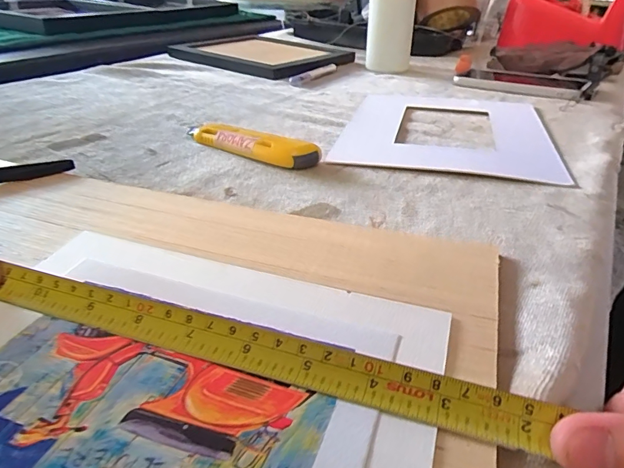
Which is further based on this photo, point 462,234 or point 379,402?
point 462,234

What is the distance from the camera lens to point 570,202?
29.7cm

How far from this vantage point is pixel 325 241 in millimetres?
249

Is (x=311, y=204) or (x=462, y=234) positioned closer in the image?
(x=462, y=234)

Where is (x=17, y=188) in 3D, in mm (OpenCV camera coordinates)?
(-211, -33, 311)

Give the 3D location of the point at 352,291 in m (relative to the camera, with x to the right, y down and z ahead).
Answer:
(0.019, 0.027, 0.205)

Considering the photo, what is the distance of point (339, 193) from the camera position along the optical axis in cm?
31.1

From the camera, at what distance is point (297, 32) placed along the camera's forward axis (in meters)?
0.949

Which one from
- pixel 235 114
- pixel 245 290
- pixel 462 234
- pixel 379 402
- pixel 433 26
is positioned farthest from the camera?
pixel 433 26

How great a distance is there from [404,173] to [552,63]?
44.8 cm

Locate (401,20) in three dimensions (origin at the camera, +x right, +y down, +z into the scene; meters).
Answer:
(0.135, -0.323, 0.657)

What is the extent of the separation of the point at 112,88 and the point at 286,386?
534 millimetres

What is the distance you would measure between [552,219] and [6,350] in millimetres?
297

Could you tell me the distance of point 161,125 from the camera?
452 millimetres

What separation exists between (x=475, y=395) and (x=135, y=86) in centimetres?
57.6

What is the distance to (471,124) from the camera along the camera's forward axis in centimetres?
44.6

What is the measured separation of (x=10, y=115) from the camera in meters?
0.464

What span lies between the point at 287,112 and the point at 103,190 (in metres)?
0.235

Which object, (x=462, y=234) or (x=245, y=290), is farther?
(x=462, y=234)

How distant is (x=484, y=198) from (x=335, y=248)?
5.06 inches

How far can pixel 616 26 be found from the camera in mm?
723

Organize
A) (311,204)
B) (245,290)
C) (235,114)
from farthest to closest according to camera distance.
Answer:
(235,114)
(311,204)
(245,290)

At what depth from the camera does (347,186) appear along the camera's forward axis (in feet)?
1.055
